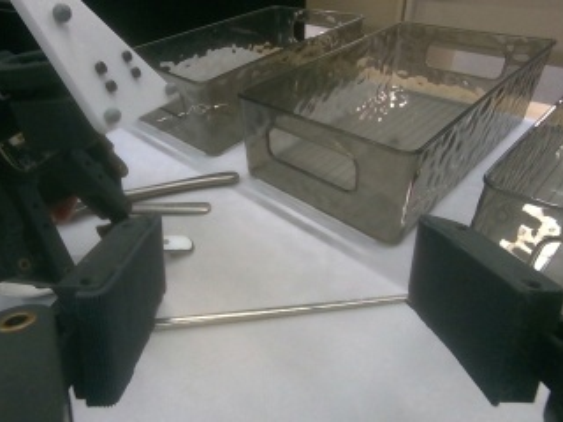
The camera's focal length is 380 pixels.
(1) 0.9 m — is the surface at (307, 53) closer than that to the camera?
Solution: Yes.
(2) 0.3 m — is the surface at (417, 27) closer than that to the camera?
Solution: No.
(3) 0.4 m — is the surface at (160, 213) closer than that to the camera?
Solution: Yes.
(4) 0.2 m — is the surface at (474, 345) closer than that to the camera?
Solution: Yes.
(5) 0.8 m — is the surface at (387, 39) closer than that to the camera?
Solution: Yes.
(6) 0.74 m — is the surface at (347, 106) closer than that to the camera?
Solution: Yes.
